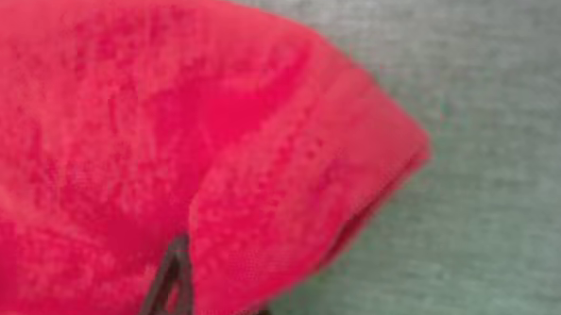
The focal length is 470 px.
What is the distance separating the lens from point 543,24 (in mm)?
86

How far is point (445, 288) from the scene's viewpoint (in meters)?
0.089

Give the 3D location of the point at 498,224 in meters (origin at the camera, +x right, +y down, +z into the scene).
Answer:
(0.038, 0.012, 0.087)

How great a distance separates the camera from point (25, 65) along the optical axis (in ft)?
0.307

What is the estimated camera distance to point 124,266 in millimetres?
98

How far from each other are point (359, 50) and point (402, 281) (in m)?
0.043

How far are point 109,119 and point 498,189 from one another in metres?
0.075

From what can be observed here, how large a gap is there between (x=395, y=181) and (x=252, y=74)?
3.3 cm

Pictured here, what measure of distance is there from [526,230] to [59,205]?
0.306 ft

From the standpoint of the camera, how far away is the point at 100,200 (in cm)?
9.6

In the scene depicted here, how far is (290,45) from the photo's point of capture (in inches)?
3.44

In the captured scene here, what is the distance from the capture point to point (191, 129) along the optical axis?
9.4 centimetres

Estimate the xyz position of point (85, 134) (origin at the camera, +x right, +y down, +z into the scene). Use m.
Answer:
(-0.042, -0.005, 0.095)

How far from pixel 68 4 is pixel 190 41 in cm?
2.6

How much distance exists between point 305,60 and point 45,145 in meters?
0.058

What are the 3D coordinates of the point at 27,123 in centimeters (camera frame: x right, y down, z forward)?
(-5.6, -0.8, 9.6)

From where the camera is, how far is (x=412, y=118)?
0.087 m

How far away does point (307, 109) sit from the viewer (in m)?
0.088
